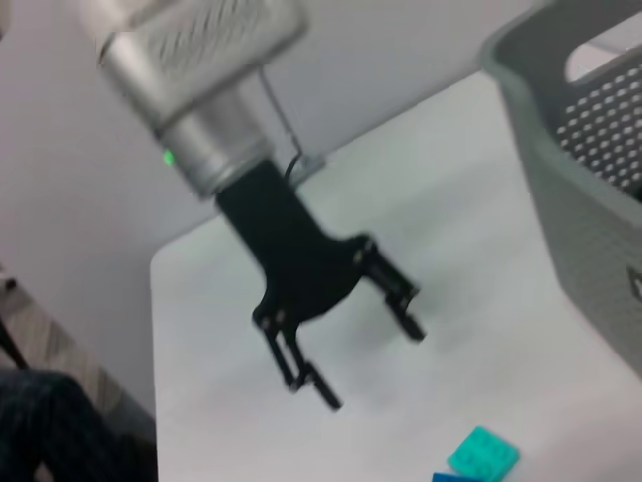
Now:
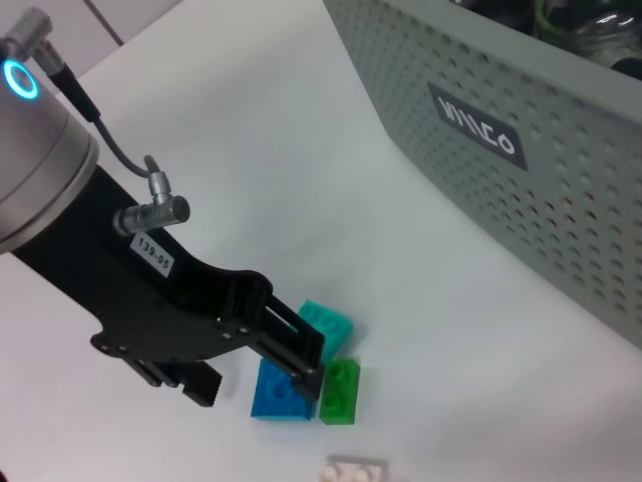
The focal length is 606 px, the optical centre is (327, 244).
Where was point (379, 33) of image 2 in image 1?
[584, 218]
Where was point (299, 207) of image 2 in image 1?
[468, 335]
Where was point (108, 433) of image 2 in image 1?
out of view
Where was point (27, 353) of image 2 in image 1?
[213, 422]
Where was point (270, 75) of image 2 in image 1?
[444, 211]
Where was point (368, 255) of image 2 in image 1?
[535, 393]
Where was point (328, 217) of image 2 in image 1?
[496, 350]
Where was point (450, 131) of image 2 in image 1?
[640, 305]
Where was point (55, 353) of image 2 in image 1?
[238, 427]
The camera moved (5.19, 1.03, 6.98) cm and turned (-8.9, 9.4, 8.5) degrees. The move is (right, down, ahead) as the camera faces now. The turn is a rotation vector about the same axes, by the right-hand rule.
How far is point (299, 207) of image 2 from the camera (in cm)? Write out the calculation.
In image 1: (468, 335)
Lens distortion: small
Without the rotation = (468, 335) rotated by (8.9, -9.4, -8.5) degrees = (370, 225)
Parallax in x = 370 - 299 = 71 px
Pixels from centre = 370 - 327 = 43 px
Depth = (focal length * move right - pixels from centre * move ahead) / parallax = (606 * 5.19 - 43 * 6.98) / 71 = (3145.14 - 300.14) / 71 = 2845 / 71 = 40.1 cm
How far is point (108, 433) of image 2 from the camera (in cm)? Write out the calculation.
In image 1: out of view, so can't triangulate
Estimated depth ≈ 36.4 cm
